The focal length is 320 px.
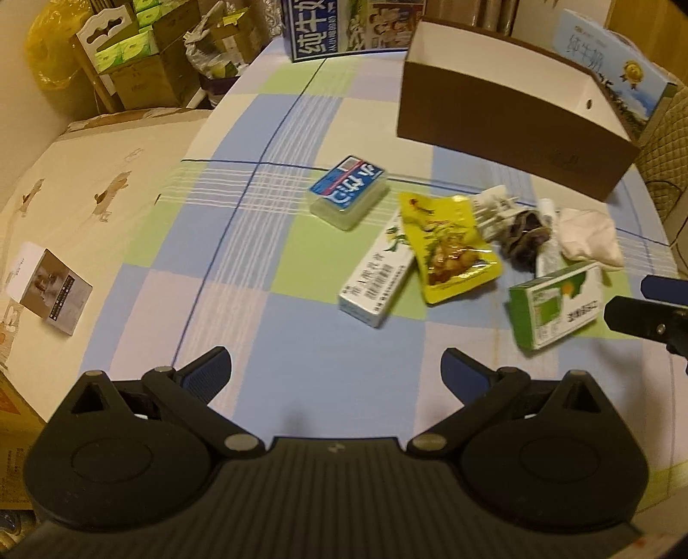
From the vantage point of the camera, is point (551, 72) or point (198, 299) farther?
point (551, 72)

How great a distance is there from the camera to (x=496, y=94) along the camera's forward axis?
0.298m

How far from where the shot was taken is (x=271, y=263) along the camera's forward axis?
31.9cm

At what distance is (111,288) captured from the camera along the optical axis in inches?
12.10

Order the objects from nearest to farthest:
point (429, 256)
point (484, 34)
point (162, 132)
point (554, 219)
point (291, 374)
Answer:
point (291, 374) → point (429, 256) → point (554, 219) → point (484, 34) → point (162, 132)

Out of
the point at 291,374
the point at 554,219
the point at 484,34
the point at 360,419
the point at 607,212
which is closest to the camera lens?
the point at 360,419

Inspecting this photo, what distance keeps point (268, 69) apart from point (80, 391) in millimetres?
629

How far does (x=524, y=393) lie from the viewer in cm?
7.7

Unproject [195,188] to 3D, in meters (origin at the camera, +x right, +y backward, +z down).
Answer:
(-0.182, -0.378, -0.110)

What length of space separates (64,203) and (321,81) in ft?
3.174

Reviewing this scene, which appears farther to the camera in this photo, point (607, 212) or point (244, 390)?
point (607, 212)

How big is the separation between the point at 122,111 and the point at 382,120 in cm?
120.8

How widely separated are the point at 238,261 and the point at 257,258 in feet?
0.066

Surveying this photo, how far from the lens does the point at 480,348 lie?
10.53 inches

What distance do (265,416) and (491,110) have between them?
0.410m

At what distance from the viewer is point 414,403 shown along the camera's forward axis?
0.248 metres

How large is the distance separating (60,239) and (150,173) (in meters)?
0.367

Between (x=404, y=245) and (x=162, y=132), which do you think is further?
(x=162, y=132)

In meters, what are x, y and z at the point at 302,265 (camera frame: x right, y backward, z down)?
(-0.033, -0.317, -0.007)

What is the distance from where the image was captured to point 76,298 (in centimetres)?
56.4

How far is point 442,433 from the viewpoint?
0.062 meters

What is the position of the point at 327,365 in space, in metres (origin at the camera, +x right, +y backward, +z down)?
(-0.007, -0.267, 0.080)

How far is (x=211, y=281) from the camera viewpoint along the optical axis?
310 millimetres
